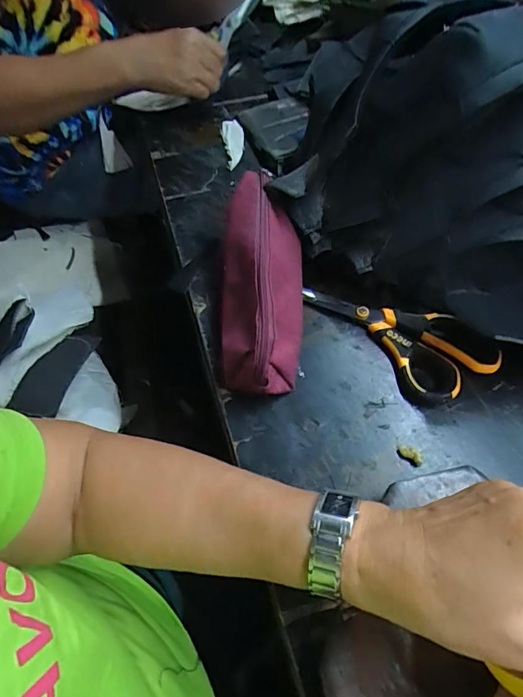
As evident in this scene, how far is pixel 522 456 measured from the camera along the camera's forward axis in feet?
1.17

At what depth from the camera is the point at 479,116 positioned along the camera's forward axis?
328mm

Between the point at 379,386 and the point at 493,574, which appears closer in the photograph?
the point at 493,574

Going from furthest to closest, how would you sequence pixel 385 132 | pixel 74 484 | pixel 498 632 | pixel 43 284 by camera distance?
1. pixel 43 284
2. pixel 385 132
3. pixel 74 484
4. pixel 498 632

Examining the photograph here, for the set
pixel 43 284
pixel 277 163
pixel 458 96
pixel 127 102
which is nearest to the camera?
pixel 458 96

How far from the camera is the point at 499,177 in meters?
0.35

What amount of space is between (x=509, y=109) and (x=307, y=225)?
177 mm

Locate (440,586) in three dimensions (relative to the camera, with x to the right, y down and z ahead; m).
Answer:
(0.080, 0.106, 0.202)

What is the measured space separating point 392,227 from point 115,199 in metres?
0.57

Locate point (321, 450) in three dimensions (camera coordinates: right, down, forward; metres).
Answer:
(0.048, 0.081, 0.359)

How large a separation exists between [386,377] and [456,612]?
21.8 cm

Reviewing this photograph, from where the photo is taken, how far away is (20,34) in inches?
29.33

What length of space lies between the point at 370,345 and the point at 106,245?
59.6cm

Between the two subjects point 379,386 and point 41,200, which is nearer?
point 379,386

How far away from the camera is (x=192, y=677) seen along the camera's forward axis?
0.34 metres

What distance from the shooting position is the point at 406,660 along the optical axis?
268 mm

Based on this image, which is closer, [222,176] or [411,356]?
[411,356]

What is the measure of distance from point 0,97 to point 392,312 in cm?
54.2

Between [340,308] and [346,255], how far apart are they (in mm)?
50

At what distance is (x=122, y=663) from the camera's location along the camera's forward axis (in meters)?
0.27

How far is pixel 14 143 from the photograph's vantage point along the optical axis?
2.474 ft

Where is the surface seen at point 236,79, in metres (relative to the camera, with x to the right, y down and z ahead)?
(-0.035, -0.373, 0.625)

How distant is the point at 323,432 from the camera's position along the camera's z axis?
0.37 meters
